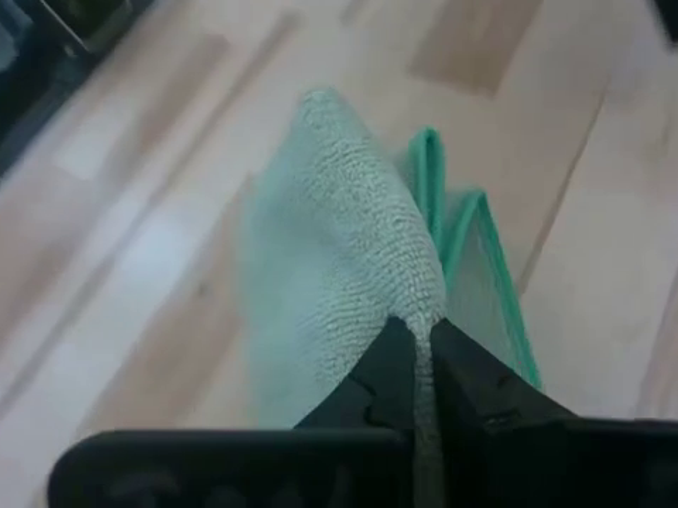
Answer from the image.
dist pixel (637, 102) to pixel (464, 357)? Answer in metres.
0.174 metres.

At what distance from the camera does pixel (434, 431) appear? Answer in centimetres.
8.3 centimetres.

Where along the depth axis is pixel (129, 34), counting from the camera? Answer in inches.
11.7 inches.

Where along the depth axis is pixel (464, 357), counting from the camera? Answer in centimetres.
8.1 centimetres.

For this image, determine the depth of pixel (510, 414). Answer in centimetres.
6.1 centimetres.

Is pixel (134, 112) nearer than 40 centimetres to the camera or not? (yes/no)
Yes.

